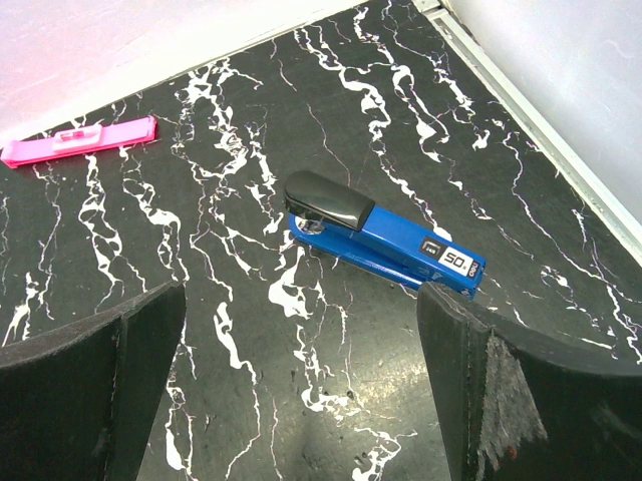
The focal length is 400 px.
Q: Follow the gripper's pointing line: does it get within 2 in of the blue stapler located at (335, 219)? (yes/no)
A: No.
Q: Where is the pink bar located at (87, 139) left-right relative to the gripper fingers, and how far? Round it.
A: 22 cm to the left.
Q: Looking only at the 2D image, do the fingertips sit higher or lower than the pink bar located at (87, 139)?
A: Lower.
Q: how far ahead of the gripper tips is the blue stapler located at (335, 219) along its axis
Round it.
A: ~10 cm.
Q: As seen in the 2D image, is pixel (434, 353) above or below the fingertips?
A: Below.
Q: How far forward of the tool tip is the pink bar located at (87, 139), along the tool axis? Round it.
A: ~25 cm.
